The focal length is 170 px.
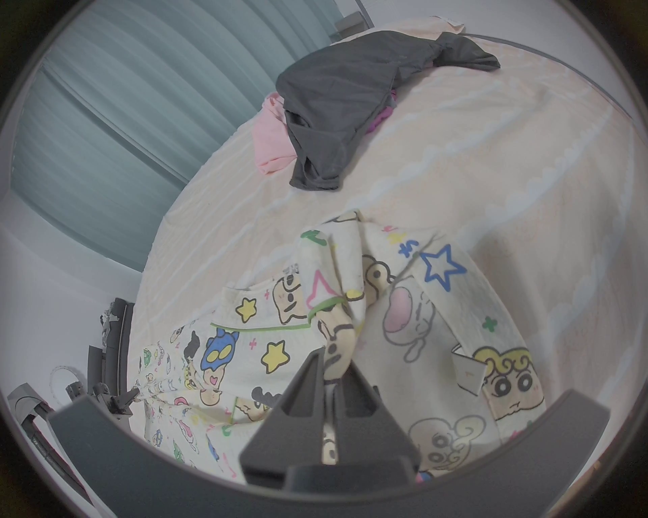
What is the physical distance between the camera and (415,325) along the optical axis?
90 millimetres

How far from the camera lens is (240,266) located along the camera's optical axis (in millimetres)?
199

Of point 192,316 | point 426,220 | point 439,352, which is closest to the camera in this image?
point 439,352

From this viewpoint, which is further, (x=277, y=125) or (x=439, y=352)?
(x=277, y=125)

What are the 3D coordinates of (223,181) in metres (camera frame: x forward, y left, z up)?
(0.406, 0.264, 0.210)

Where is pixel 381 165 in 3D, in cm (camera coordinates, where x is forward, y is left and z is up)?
(15.4, -5.8, 9.3)

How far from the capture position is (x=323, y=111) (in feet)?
0.555

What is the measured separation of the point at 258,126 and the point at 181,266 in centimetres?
32.8

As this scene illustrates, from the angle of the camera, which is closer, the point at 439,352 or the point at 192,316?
the point at 439,352

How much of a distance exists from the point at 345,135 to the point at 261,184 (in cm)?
16.7

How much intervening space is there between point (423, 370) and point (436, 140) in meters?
0.195

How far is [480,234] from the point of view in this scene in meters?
0.088

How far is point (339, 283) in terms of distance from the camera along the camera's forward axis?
9.1 centimetres

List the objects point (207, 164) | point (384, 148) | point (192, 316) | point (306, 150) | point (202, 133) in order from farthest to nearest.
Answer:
point (202, 133)
point (207, 164)
point (192, 316)
point (306, 150)
point (384, 148)

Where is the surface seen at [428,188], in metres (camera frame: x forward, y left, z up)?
(0.120, -0.084, 0.057)

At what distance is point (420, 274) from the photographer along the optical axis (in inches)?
3.79

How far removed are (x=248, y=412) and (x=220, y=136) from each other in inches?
60.97

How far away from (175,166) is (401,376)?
1.779 meters

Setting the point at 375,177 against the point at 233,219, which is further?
the point at 233,219

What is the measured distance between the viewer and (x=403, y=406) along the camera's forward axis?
0.238 ft

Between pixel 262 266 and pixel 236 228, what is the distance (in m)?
0.107

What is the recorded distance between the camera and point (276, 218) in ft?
0.662

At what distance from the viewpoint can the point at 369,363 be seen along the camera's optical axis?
9.3 centimetres
